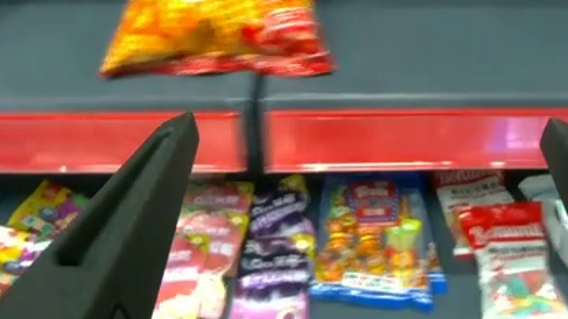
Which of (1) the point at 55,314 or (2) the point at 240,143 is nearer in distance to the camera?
(1) the point at 55,314

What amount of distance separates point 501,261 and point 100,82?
0.512 metres

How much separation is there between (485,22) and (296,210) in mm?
402

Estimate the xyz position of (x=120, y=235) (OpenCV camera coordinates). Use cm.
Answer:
(-3.0, 1.4, 8.9)

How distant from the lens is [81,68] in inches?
12.43

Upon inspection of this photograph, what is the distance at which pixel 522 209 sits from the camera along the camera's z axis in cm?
60.2

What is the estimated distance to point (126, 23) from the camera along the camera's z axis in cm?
28.4

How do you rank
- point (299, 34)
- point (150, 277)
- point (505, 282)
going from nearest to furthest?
point (150, 277) < point (299, 34) < point (505, 282)

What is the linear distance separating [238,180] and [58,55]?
16.48 inches

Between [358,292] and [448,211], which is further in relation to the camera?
[448,211]

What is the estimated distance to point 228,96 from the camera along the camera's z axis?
0.928 ft

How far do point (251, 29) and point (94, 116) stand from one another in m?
0.109

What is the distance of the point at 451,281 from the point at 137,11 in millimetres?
499

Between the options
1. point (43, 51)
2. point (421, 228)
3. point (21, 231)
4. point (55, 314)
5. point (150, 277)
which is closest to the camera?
point (55, 314)

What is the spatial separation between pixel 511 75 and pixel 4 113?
31.6cm

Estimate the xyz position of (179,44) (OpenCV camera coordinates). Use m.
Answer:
(-0.061, -0.069, 0.281)

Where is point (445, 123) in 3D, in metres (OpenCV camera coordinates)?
(0.097, -0.021, 0.260)

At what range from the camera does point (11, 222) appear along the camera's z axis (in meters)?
0.711

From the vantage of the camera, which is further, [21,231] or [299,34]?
[21,231]

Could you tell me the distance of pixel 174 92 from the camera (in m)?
0.290

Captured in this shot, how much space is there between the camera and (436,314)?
552mm

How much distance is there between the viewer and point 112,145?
29.3 cm

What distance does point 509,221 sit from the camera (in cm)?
59.2
